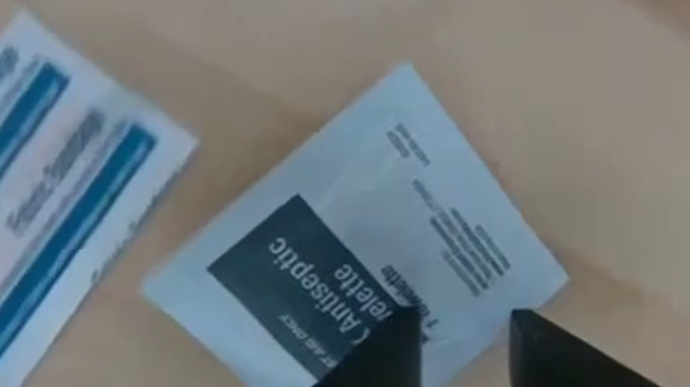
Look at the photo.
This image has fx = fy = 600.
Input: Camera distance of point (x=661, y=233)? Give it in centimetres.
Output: Around 9.2 centimetres
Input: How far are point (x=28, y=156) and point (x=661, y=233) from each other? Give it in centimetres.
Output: Around 9.6 centimetres
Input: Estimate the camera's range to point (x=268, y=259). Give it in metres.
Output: Around 0.090 metres
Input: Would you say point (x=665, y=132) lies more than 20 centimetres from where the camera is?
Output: No
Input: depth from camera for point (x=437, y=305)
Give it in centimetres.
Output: Around 9.3 centimetres
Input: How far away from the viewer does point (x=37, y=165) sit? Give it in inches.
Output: Around 3.4 inches
